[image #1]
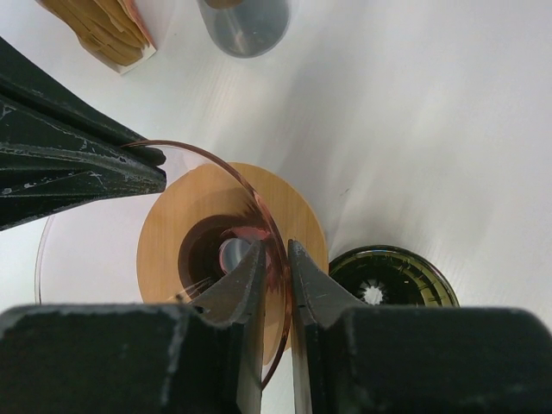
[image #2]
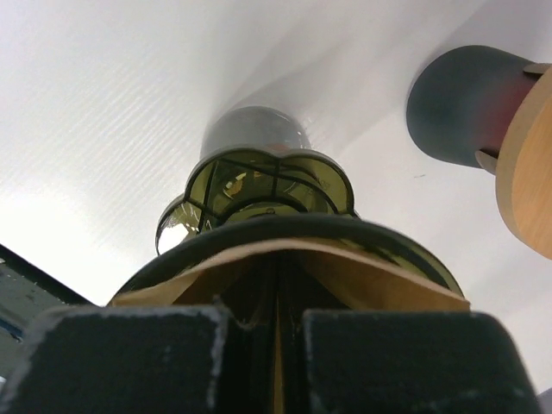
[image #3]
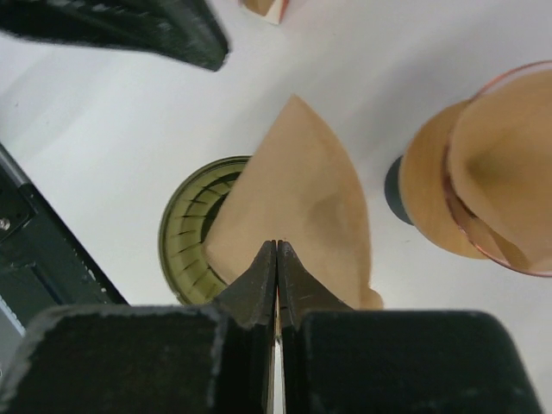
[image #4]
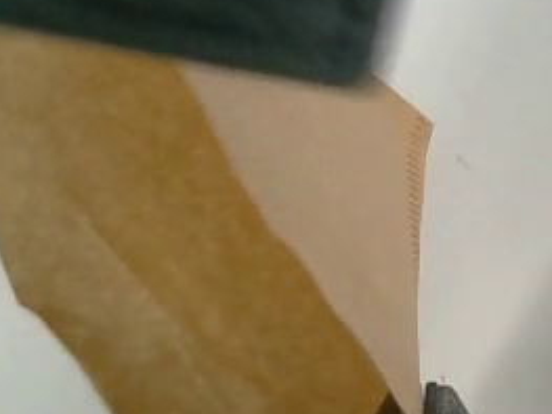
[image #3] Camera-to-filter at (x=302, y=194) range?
173 millimetres

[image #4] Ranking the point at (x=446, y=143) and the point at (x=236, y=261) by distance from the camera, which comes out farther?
the point at (x=446, y=143)

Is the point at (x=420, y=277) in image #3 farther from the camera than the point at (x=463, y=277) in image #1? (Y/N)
Y

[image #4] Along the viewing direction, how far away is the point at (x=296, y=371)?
117 millimetres

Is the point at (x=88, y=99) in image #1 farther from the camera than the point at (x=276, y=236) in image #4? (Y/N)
Y

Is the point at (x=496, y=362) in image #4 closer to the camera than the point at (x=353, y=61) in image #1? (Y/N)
N

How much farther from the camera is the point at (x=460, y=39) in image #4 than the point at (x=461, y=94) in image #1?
173 millimetres

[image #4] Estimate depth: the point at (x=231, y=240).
117 millimetres

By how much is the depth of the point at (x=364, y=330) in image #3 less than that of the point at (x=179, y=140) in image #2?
233 millimetres

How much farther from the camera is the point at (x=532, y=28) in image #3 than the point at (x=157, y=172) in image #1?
227 millimetres

